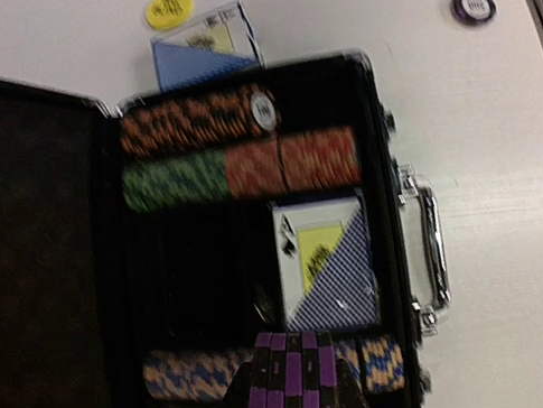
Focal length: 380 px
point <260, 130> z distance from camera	10.6 inches
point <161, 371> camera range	9.8 inches
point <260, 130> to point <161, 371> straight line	7.4 inches
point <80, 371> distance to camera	9.7 inches
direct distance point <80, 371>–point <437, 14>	16.4 inches
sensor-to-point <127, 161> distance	11.0 inches
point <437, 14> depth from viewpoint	11.3 inches
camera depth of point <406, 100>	11.1 inches
